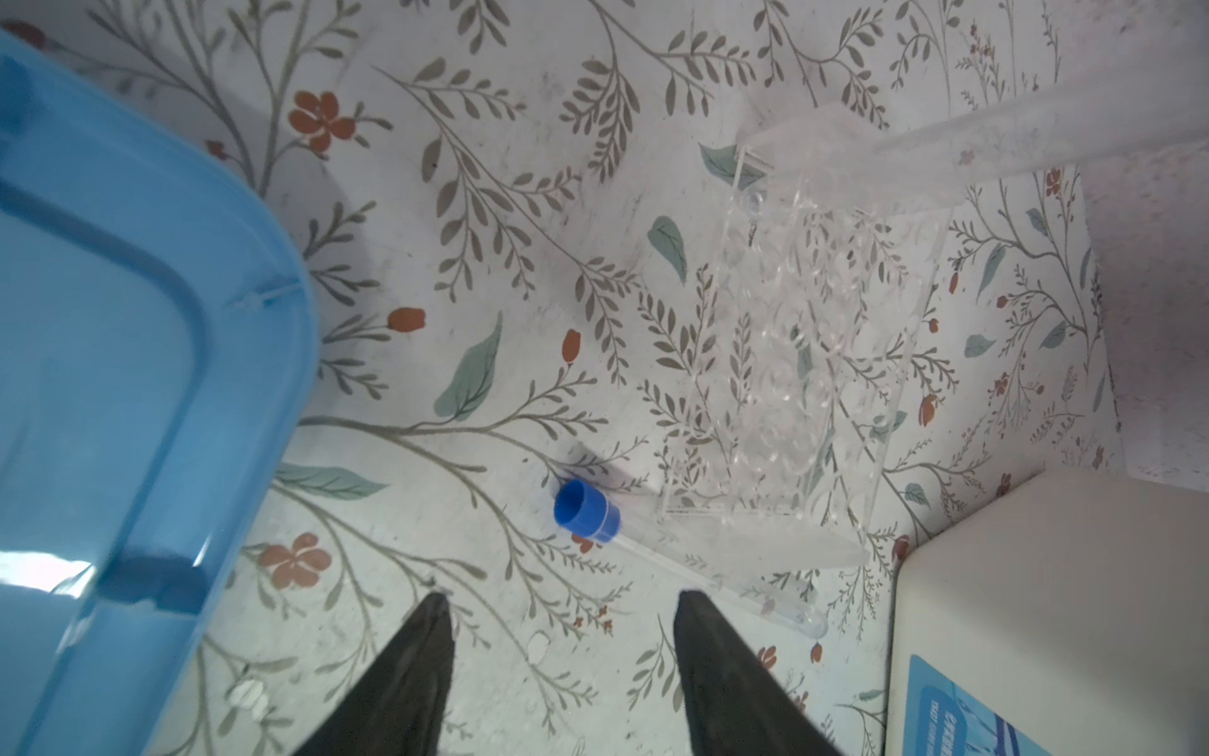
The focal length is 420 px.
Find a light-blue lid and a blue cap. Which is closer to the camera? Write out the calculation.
Light-blue lid: pixel (131, 327), depth ≈ 9.0 cm
Blue cap: pixel (583, 511), depth ≈ 13.4 cm
Comparison: 9.0 < 13.4
Closer to the camera: light-blue lid
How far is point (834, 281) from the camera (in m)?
0.181
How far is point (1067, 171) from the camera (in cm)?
24.2
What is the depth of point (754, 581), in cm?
19.1
